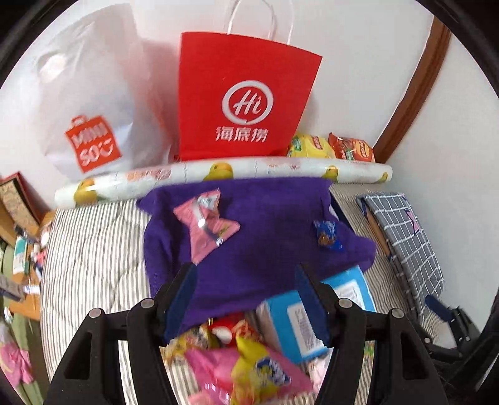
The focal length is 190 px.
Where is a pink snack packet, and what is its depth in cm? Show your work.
Location: (208, 230)
Endpoints: (190, 199), (217, 246)
Apparent size = √((217 - 190)² + (246 - 199)²) = 54 px
Real size ≈ 7.8 cm
Distance from the camera = focal length × real size / apparent size = 190 × 7.8 / 54 = 27.4 cm
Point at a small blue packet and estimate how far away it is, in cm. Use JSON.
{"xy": [324, 228], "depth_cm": 32.7}
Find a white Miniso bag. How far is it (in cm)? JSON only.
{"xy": [117, 110], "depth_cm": 19.3}
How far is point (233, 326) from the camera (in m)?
0.200
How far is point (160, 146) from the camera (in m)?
0.310
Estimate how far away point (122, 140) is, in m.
0.235
